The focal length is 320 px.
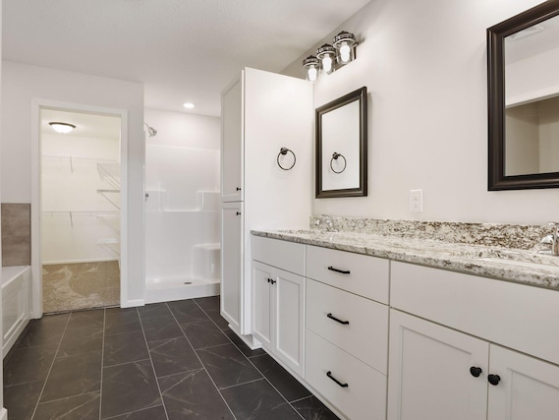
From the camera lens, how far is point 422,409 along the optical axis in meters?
1.08

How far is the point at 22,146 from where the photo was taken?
2986 mm

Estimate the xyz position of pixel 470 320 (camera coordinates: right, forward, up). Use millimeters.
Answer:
(566, 937, -327)

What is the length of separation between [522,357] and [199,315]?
2742 mm

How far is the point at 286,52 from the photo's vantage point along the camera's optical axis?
274 cm

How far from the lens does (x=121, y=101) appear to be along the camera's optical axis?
3.34m

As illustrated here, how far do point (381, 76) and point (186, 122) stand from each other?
3276 mm

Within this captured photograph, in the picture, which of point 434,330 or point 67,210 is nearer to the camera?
point 434,330

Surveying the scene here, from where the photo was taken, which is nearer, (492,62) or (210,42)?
(492,62)

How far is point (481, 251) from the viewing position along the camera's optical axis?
4.12ft

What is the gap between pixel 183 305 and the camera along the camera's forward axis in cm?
340

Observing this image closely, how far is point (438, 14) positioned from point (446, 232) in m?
1.11

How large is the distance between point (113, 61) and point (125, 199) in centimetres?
131

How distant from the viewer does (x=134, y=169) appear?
3.34 metres

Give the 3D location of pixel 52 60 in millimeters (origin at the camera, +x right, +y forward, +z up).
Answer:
(-2061, 2912, 1357)

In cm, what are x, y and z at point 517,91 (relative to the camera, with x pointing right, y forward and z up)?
(97, 128, 48)

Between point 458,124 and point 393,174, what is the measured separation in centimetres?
44

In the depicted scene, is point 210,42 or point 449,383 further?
point 210,42

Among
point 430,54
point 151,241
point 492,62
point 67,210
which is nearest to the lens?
point 492,62

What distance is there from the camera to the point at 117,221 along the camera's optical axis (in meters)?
6.07

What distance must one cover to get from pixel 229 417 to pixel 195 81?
3.06 m

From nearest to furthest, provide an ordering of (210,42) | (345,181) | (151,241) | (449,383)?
(449,383), (345,181), (210,42), (151,241)

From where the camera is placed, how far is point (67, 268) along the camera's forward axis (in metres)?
5.45
